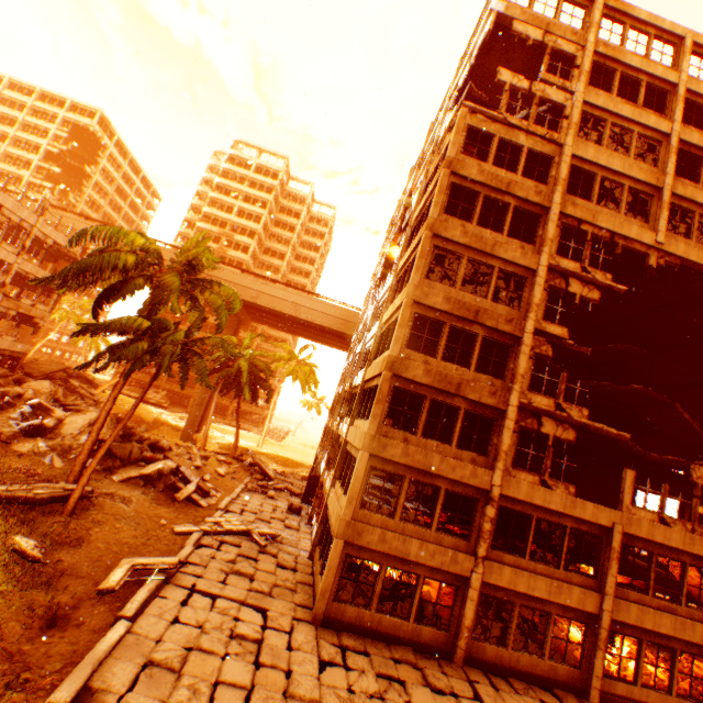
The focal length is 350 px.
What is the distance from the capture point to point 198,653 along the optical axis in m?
8.70

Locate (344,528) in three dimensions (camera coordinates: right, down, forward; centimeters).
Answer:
(-24, 608, 1204)

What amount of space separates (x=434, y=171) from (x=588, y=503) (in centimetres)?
1669

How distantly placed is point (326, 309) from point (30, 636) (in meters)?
36.1

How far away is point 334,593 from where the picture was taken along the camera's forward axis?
11.8 meters

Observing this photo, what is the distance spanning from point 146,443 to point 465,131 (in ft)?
80.4

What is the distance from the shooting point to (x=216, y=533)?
15836 millimetres

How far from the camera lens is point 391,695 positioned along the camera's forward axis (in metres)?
9.34

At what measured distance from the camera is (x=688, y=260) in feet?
51.4

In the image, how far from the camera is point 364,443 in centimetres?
1259

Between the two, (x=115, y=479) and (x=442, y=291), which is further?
(x=115, y=479)

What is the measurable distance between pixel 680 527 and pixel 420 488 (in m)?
12.2

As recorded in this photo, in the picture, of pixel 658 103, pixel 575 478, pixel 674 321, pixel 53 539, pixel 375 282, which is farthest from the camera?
pixel 375 282

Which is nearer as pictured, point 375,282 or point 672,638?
point 672,638

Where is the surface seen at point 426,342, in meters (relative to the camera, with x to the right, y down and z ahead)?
(4.19, -0.52, 19.56)

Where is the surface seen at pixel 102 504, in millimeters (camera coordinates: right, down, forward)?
(-10396, 6403, 14688)

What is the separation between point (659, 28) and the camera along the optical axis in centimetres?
1770

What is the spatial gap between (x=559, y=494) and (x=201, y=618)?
12.7 m

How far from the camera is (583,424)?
1374 centimetres

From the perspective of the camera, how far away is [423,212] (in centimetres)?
1739

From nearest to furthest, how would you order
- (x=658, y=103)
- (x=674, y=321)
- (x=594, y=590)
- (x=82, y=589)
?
(x=82, y=589) → (x=594, y=590) → (x=658, y=103) → (x=674, y=321)

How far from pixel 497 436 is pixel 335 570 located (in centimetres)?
749

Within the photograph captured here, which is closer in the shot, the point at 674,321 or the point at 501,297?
the point at 501,297
